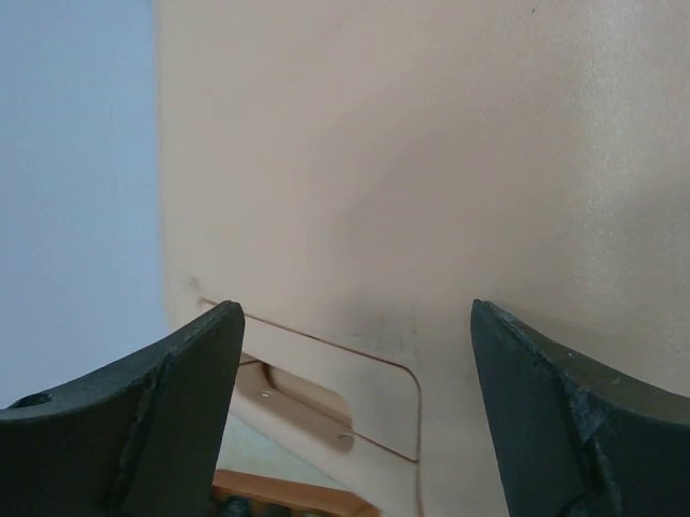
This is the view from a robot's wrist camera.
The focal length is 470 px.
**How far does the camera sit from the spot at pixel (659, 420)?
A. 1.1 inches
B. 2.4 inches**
B. 2.4 inches

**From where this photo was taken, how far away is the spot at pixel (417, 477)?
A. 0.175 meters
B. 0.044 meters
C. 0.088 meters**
A. 0.175 meters

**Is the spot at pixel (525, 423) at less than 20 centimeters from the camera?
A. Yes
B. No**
A. Yes

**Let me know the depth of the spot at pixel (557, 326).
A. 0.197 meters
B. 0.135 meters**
B. 0.135 meters

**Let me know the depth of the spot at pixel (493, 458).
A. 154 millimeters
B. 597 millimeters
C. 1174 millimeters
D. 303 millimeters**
A. 154 millimeters

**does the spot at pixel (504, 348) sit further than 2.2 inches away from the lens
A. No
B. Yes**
B. Yes

